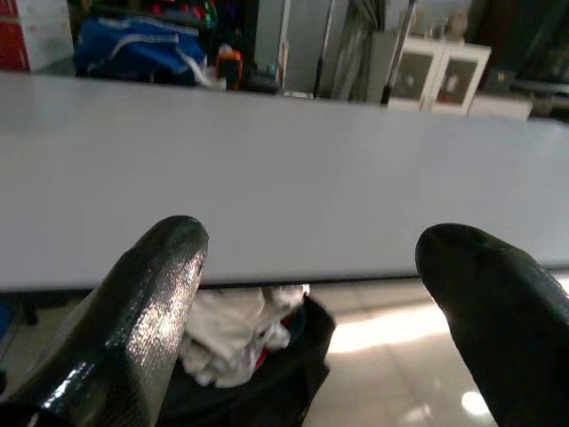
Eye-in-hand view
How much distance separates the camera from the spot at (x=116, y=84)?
About 82.6 centimetres.
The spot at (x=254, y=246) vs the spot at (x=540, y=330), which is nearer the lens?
It's the spot at (x=540, y=330).
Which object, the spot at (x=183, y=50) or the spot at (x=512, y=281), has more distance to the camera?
The spot at (x=183, y=50) is deeper.
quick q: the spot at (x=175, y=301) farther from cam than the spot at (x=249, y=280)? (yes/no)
No
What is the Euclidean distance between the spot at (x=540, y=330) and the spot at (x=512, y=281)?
I get 1.0 centimetres.
